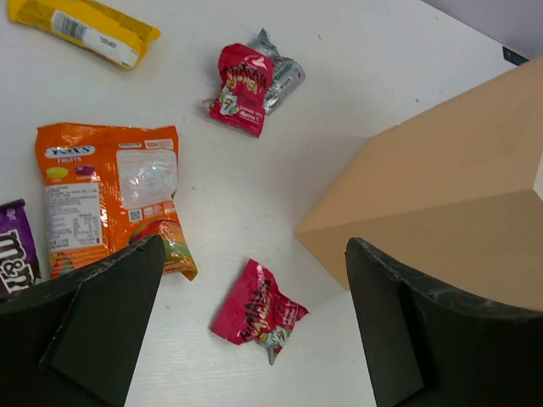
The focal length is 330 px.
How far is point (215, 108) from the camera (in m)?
0.39
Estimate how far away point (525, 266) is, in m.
0.23
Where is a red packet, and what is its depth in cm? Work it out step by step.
Pixel: (246, 71)
Edges: (230, 124), (255, 51)
Span in the image = √((255 − 230)² + (124 − 51)²) = 77 px
Actual span ≈ 9.8 cm
Distance from the camera = focal length × actual span ÷ span in the image = 330 × 9.8 ÷ 77 = 42.0 cm
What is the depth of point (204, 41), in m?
0.42
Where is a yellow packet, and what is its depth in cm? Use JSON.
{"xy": [86, 23], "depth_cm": 33.6}
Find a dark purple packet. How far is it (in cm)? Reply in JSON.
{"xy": [19, 267], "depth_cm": 27.9}
